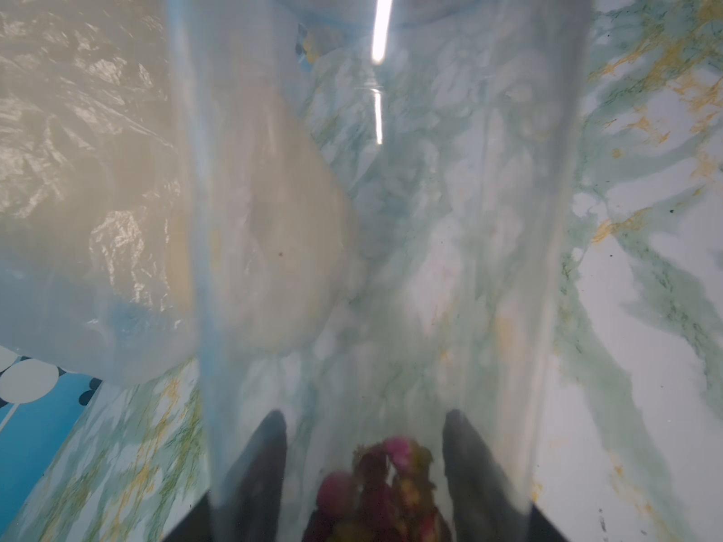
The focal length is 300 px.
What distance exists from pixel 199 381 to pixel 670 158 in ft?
1.563

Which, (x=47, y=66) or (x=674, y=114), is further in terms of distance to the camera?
(x=674, y=114)

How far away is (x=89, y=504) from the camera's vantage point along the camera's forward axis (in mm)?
349

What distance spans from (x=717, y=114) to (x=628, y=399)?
0.216 meters

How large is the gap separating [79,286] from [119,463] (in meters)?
0.351

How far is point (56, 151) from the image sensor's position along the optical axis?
0.107 metres

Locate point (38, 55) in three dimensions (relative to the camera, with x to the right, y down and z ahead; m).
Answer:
(-0.115, -0.072, 0.103)

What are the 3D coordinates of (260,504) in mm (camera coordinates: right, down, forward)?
(-26, 56, 81)

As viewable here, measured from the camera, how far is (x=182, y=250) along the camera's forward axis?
5.46 inches

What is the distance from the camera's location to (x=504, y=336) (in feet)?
0.740

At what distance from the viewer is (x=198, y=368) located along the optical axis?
0.356m

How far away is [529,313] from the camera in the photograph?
0.737 ft

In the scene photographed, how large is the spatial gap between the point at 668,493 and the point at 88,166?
0.295 metres

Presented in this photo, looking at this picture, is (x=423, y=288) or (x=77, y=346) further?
(x=423, y=288)

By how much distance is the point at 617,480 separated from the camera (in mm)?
168

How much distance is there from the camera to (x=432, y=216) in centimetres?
30.6
